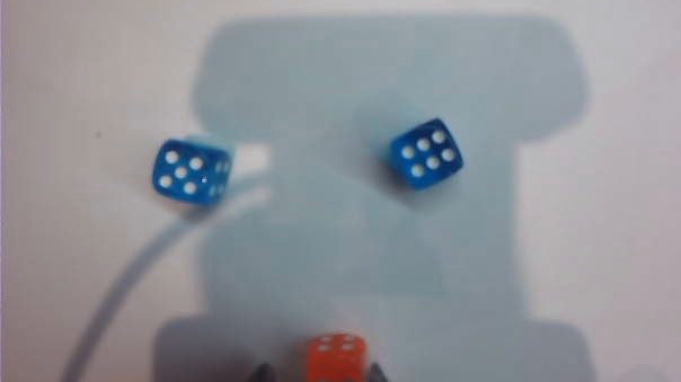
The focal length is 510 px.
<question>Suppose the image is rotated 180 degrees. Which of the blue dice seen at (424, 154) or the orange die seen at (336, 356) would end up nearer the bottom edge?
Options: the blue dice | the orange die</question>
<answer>the blue dice</answer>
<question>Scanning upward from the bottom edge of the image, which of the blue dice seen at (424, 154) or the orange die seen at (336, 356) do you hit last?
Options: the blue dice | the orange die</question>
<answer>the blue dice</answer>
